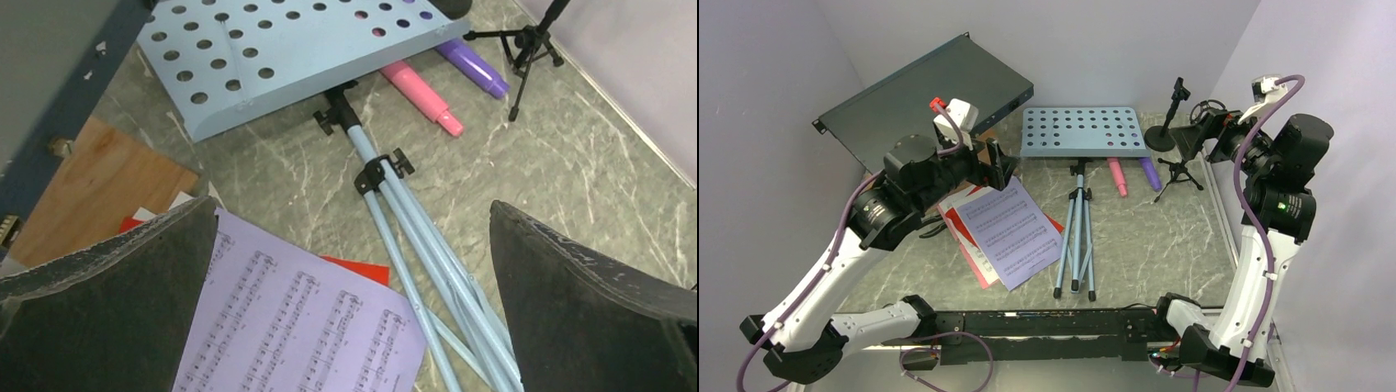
fingertip plane to the dark metal box near (16, 32) (cm) = 13
lateral gap to the dark metal box near (16, 32) (cm; count left as positive) = 18
